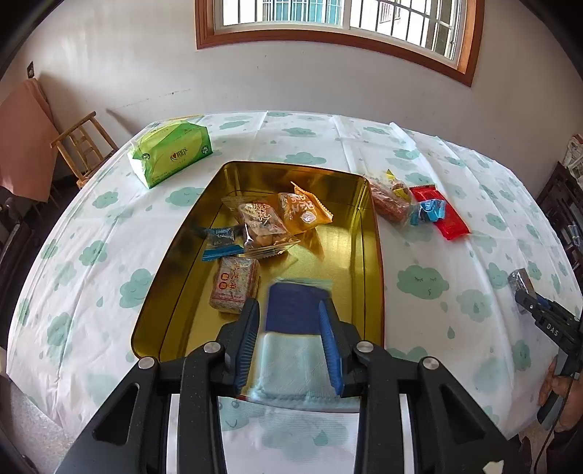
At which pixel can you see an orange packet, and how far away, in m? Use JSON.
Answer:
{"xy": [306, 213], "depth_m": 0.236}

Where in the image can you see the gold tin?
[368, 233]

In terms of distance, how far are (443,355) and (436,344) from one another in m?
0.01

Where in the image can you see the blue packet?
[293, 310]

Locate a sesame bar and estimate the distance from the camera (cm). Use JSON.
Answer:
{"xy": [235, 284], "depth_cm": 18.2}

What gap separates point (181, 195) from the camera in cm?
29.3

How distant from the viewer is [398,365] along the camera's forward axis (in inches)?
2.63

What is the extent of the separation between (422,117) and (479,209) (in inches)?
40.86

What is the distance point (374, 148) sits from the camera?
15.78 inches

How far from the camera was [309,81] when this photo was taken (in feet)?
3.03

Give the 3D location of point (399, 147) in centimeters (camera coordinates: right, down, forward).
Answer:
(24.0, -22.1, 42.1)

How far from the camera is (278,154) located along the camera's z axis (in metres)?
0.36

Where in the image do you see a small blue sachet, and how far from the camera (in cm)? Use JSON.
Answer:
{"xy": [220, 243], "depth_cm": 21.0}

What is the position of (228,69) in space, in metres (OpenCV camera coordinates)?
(-0.328, -0.935, 0.868)

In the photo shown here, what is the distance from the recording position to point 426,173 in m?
0.36

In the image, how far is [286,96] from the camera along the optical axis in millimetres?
996

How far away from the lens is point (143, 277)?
0.21m

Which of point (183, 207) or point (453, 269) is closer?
point (453, 269)

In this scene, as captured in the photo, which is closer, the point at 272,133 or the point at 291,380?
the point at 291,380

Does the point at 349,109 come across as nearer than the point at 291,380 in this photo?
No

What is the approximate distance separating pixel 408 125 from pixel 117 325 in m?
1.46

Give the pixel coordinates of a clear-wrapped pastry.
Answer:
(264, 226)

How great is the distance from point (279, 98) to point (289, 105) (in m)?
0.07
